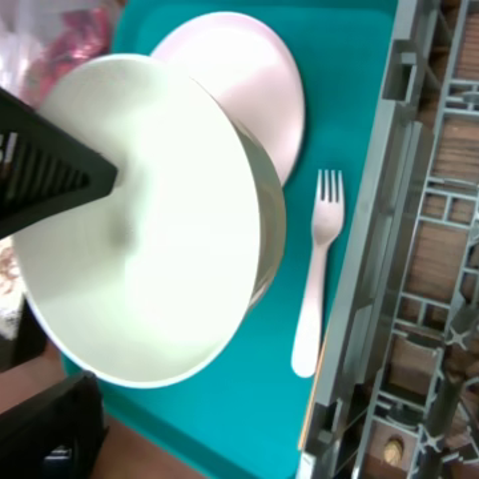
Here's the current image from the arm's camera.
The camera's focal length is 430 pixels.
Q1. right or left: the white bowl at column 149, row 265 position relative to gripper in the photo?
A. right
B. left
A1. B. left

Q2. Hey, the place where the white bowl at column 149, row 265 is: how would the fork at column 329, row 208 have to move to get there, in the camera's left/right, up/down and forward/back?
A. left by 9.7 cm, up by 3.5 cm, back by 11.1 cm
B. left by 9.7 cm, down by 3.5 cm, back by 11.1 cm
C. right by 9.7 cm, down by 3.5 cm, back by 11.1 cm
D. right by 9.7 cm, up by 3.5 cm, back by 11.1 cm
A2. B. left by 9.7 cm, down by 3.5 cm, back by 11.1 cm

